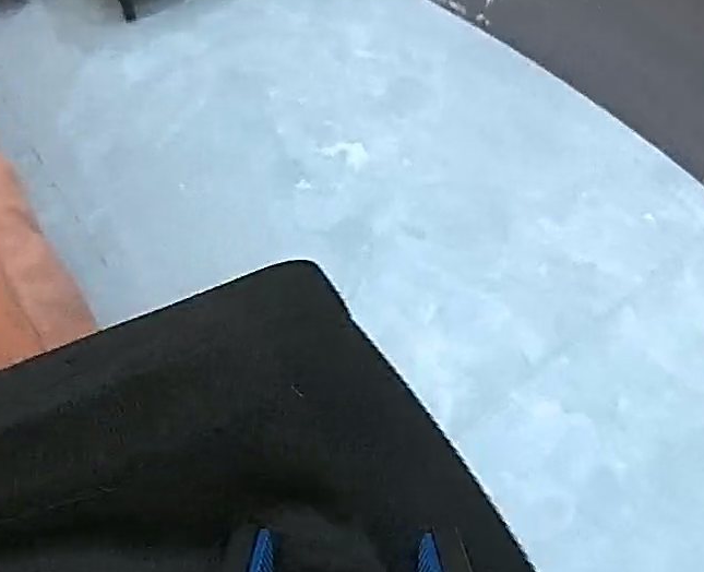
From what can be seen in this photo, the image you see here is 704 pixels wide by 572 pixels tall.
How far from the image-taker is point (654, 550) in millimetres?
648

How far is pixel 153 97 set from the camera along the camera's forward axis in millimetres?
1129

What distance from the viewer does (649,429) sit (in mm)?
739

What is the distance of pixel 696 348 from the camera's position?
802 millimetres

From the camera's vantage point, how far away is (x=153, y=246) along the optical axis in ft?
3.02

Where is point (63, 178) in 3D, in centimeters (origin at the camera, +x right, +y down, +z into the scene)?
(-44.7, -17.8, 102.3)

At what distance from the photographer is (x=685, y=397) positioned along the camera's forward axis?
0.76m

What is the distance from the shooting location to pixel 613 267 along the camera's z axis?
0.88 metres

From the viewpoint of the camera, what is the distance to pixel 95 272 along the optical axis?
0.90 meters

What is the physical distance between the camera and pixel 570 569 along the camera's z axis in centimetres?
64.2

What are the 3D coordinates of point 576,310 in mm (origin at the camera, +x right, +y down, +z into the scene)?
(279, 26, 843)
